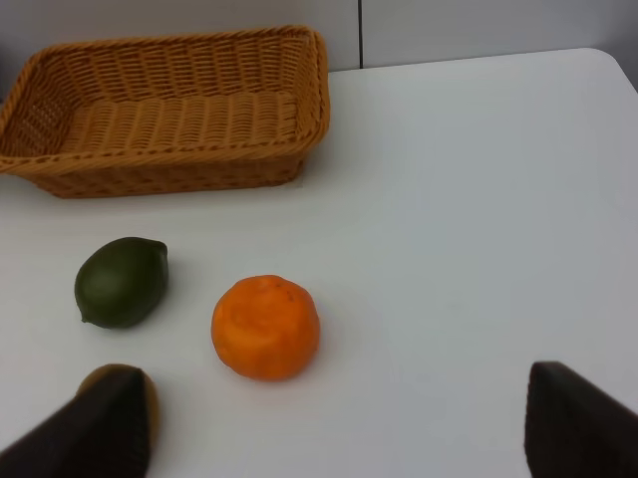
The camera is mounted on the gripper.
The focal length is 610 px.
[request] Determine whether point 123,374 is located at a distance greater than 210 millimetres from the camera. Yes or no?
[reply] No.
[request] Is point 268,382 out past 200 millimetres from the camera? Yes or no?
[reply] Yes.
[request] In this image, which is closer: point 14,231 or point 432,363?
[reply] Point 432,363.
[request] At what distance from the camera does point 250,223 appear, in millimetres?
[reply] Approximately 519 millimetres.
